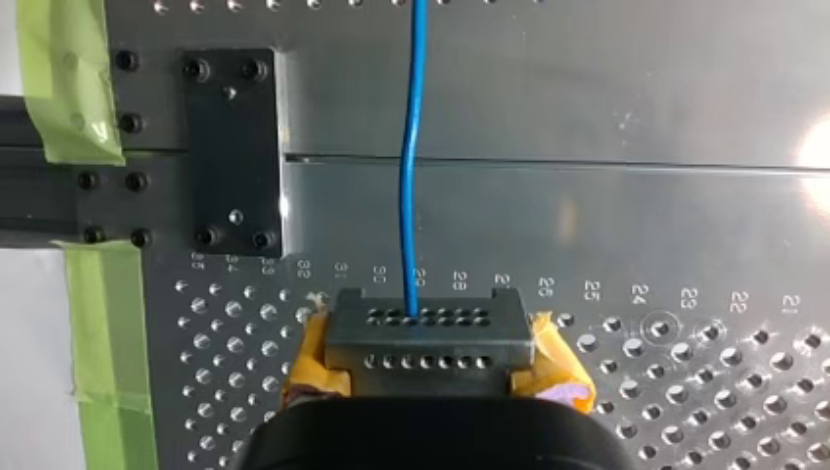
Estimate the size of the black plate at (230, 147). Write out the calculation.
Actual size ≈ 9.8 cm
Edges: (223, 50), (237, 253)
Apparent size = sqrt((237 - 223)^2 + (253 - 50)^2) = 203 px
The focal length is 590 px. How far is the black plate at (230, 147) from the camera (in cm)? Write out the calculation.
Distance from the camera = focal length * actual size / apparent size = 590 * 9.8 / 203 = 28.5 cm
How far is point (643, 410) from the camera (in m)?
0.270
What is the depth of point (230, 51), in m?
0.278
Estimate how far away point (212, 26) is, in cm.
28.2
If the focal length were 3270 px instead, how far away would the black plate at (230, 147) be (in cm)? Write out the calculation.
Distance from the camera = focal length * actual size / apparent size = 3270 * 9.8 / 203 = 157.9 cm
